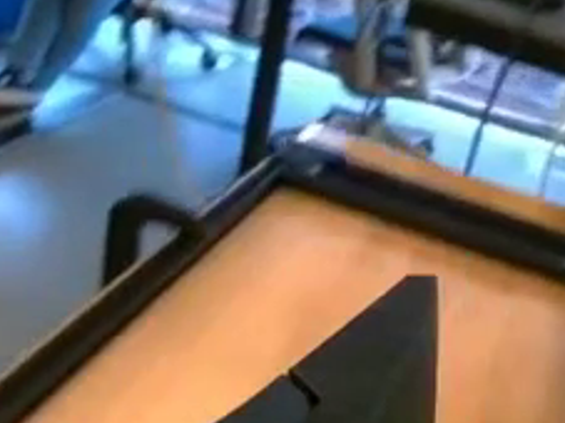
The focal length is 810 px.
Camera distance of the surface at (270, 247)? A rough figure will do.
687 mm
Is the surface at (523, 128) more distant from the camera than 1600 mm? Yes or no?
Yes
Check which of the surface at (230, 269) and the surface at (240, 41) is farther from the camera.
The surface at (240, 41)
Does the surface at (504, 376) appear closer to the camera than the surface at (60, 215) in this picture? Yes or no?
Yes
